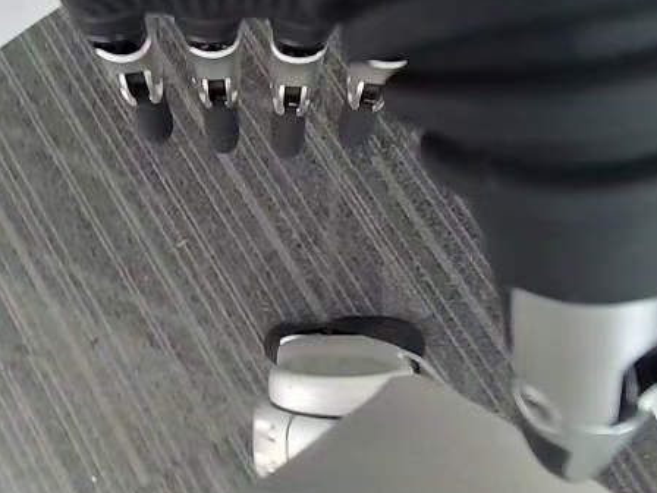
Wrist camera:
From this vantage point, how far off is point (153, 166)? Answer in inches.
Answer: About 24.4 in.
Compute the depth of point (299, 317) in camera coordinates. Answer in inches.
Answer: About 23.3 in.
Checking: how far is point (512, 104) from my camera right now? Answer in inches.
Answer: About 2.0 in.
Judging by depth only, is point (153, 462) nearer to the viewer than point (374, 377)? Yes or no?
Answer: No.
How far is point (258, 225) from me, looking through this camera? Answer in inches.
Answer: About 23.8 in.
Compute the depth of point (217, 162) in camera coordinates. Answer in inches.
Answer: About 24.2 in.
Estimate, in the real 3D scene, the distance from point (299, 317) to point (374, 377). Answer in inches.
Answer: About 12.1 in.
